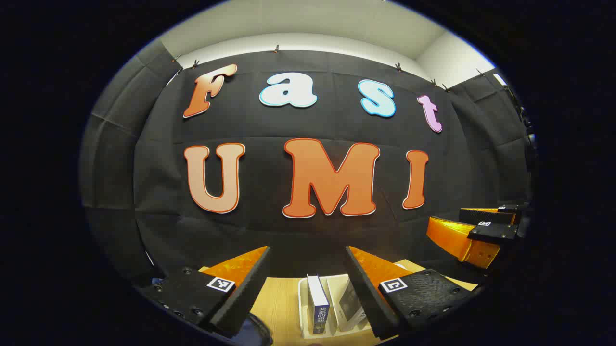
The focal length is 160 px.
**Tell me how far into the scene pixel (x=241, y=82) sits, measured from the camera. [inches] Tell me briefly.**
Depth: 21.9 inches.

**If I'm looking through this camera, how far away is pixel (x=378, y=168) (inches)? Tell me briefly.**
Estimated at 22.9 inches.

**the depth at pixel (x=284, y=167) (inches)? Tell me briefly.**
I'd say 21.8 inches.

